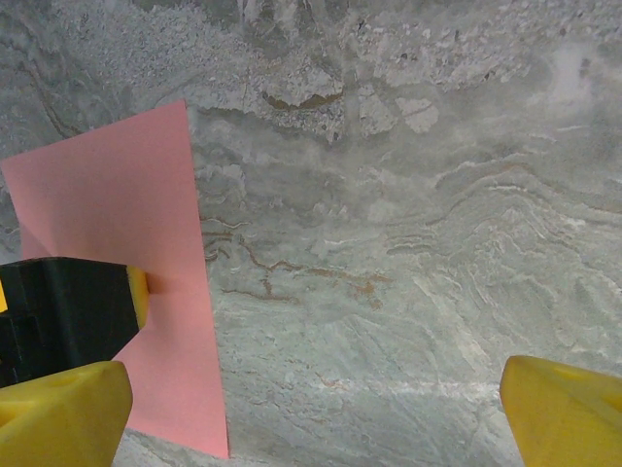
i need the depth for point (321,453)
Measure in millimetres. Around 178 millimetres.
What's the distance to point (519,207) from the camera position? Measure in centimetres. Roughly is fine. Point (519,207) sits about 13 centimetres away.
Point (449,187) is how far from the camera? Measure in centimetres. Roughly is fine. Somewhere near 14 centimetres.
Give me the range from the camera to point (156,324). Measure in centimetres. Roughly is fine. I'd estimate 23 centimetres.
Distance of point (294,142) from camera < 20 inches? Yep.
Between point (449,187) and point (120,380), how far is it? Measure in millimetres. Close to 118 millimetres.
